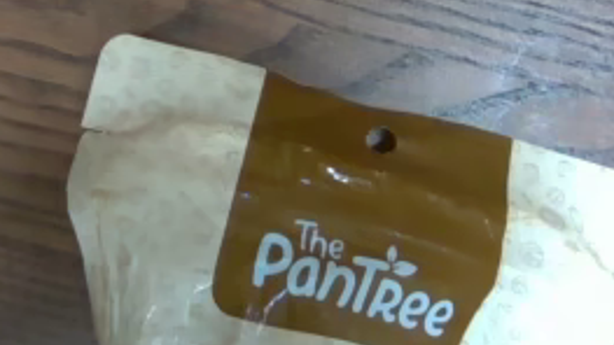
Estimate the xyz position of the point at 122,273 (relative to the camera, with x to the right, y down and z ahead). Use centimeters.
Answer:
(-4.6, 2.5, 18.3)

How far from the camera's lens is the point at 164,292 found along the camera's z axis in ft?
0.591

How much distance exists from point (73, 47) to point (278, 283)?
0.092m

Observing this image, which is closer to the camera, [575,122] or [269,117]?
[269,117]

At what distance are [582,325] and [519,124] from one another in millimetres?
56

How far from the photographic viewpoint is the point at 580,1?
0.215 m

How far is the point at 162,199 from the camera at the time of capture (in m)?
0.184

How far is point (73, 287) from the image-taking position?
0.219 m

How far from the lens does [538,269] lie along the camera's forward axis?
0.203 m

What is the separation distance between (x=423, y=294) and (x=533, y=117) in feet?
0.200

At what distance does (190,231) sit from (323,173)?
36 mm

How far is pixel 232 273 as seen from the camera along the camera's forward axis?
0.589ft

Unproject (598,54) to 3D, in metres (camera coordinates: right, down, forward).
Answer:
(0.076, -0.031, 0.216)

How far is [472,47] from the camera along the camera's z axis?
0.215 meters

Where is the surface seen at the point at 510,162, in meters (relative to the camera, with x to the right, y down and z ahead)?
(0.052, -0.002, 0.210)

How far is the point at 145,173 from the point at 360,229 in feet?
0.179

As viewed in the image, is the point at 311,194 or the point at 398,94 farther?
the point at 398,94

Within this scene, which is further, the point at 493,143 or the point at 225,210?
the point at 493,143

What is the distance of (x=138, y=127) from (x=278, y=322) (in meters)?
0.061

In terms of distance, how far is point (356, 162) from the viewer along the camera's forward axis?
0.639 ft

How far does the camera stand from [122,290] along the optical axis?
0.602 feet
